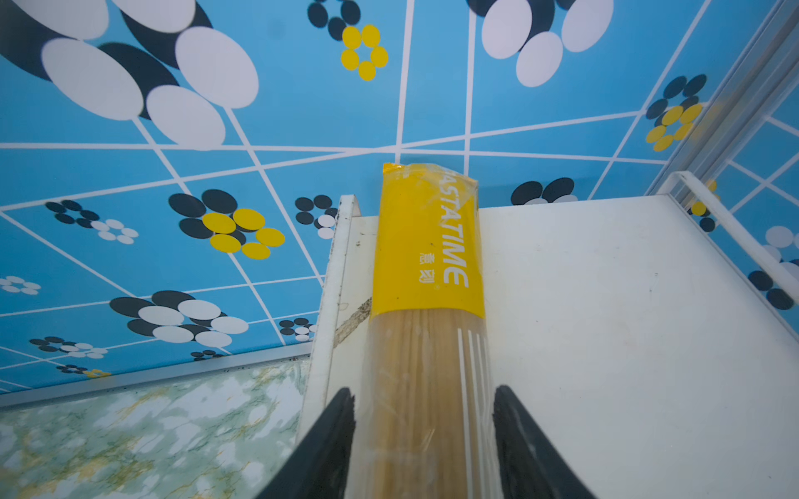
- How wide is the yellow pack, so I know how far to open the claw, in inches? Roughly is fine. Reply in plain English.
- Approximately 3 inches.
